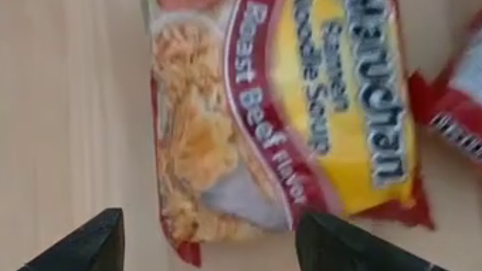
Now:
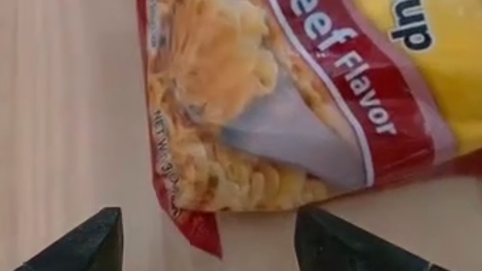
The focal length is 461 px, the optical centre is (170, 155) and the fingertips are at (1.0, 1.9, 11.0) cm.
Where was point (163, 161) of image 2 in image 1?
[166, 208]
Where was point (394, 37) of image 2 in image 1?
[308, 144]
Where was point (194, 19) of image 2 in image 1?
[187, 119]
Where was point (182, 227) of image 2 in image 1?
[178, 251]
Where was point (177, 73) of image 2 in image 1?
[175, 154]
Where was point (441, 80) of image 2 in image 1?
[334, 173]
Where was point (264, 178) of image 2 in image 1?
[226, 224]
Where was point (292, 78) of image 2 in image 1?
[246, 164]
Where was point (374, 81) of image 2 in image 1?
[295, 170]
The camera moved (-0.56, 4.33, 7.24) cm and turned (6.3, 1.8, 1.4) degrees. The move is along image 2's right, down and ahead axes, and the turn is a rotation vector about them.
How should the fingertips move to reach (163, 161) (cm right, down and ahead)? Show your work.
Same point in image 1: (166, 208)
Lens distortion: small
Corrected for the turn = (166, 208) rotated by (-6.3, -1.8, -1.4) degrees = (153, 261)
Shift in y = 261 - 161 = 100 px
Pixels from centre = 261 - 155 = 106 px
Depth = (focal length * move down - pixels from centre * move ahead) / shift = (461 * 4.33 - 106 * 7.24) / 100 = (1996.13 - 767.44) / 100 = 1228.69 / 100 = 12.3 cm
Right of the camera = (x - centre x) * depth / focal length = (163 - 170) * 12.3 / 461 = -0.2 cm
Down from the camera = (y - centre y) * depth / focal length = (161 - 155) * 12.3 / 461 = 0.2 cm
From the fingertips = (right, down, depth) - fingertips = (-0.2, 0.2, 12.3) - (1.0, 1.9, 11.0) = (-1.2, -1.7, 1.3) cm
If I closed now, would that point be between the fingertips? no
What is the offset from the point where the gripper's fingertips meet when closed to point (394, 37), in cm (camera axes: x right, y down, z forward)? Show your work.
Same point in image 1: (308, 144)
Lens distortion: small
Corrected for the turn = (308, 144) rotated by (-6.3, -1.8, -1.4) degrees = (293, 191)
Shift in y = 191 - 37 = 154 px
Pixels from centre = 191 - 155 = 36 px
Depth = (focal length * move down - pixels from centre * move ahead) / shift = (461 * 4.33 - 36 * 7.24) / 154 = (1996.13 - 260.64) / 154 = 1735.49 / 154 = 11.3 cm
Right of the camera = (x - centre x) * depth / focal length = (394 - 170) * 11.3 / 461 = 5.5 cm
Down from the camera = (y - centre y) * depth / focal length = (37 - 155) * 11.3 / 461 = -2.9 cm
From the fingertips = (right, down, depth) - fingertips = (5.5, -2.9, 11.3) - (1.0, 1.9, 11.0) = (4.5, -4.8, 0.3) cm
If I closed now, would that point be between the fingertips? no
